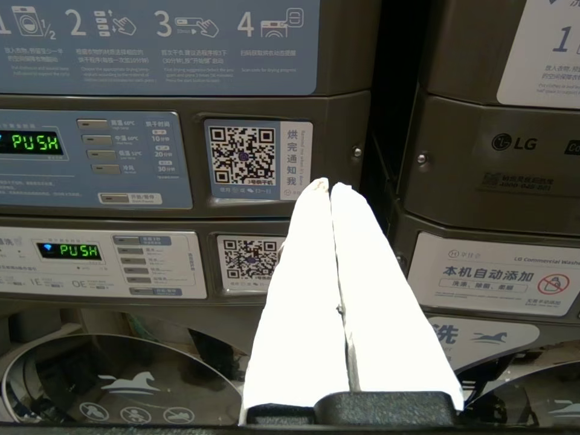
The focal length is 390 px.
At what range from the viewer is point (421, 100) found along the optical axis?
377 mm

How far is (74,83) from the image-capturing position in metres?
0.340

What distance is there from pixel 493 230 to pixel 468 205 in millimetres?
46

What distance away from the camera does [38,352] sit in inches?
24.22

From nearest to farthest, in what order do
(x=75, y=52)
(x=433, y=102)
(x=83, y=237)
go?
(x=75, y=52) → (x=433, y=102) → (x=83, y=237)

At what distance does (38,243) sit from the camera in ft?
1.482

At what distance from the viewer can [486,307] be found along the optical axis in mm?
479

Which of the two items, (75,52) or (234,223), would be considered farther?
(234,223)

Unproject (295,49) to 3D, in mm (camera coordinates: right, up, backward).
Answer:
(5, 138, -326)

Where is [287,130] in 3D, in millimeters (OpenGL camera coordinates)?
(-2, 81, -368)

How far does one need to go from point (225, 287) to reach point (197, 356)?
0.167 metres

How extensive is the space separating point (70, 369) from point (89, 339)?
0.101m

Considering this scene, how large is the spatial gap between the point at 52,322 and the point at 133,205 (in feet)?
0.919

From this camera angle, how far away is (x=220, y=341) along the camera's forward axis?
56.6 cm

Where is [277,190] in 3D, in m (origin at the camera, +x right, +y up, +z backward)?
(-0.013, 0.028, -0.408)

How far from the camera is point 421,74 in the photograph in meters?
0.369

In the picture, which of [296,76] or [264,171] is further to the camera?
[264,171]

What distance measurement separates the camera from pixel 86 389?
0.672m

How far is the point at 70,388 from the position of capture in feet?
2.208

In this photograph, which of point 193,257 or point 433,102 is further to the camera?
point 193,257

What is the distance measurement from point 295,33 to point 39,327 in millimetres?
540

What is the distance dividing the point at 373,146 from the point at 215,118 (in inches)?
7.14

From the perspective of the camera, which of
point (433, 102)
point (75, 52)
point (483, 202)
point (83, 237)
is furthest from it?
point (83, 237)
